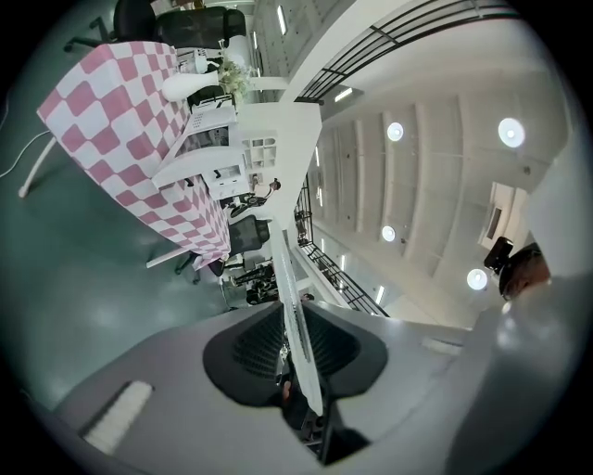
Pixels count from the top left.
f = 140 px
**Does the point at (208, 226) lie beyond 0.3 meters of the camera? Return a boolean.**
true

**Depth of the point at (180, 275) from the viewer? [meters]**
1.338

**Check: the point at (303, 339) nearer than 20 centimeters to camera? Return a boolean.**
true

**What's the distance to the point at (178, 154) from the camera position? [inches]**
13.6

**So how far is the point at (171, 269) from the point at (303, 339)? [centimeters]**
176.7

